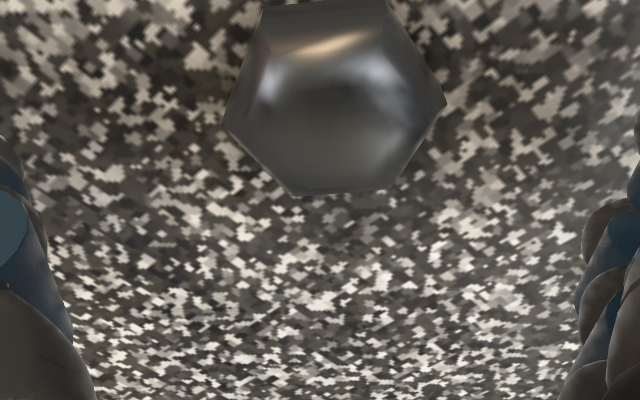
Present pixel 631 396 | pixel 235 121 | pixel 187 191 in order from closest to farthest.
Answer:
pixel 631 396
pixel 235 121
pixel 187 191

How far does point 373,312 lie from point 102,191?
9.1 centimetres

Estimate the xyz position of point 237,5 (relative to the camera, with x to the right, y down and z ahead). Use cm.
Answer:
(-1.7, -4.1, 11.4)

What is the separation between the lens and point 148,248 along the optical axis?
159 mm

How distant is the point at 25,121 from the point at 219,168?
0.048 m

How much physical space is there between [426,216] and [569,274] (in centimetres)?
5.3

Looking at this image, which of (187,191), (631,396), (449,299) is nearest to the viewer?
(631,396)

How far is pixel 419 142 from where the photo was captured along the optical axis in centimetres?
12.2

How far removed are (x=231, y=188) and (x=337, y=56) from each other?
0.055 metres

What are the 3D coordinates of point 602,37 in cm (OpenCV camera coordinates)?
(6.2, -3.6, 11.9)

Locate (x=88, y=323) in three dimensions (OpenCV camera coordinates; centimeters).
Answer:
(-7.7, 4.1, 18.1)

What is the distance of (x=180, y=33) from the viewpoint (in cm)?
11.8

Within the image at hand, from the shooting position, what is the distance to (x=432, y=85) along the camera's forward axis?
4.51 inches

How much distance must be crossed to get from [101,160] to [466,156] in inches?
3.68

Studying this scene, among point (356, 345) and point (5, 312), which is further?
point (356, 345)

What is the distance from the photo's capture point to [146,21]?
116 millimetres

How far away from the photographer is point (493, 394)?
0.210 meters

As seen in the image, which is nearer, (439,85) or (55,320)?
(55,320)

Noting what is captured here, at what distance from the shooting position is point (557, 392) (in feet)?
0.685

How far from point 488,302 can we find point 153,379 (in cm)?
12.4

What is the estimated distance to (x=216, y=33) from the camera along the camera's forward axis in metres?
0.118

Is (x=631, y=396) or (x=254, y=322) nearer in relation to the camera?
(x=631, y=396)

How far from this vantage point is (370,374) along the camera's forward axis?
20.1 cm
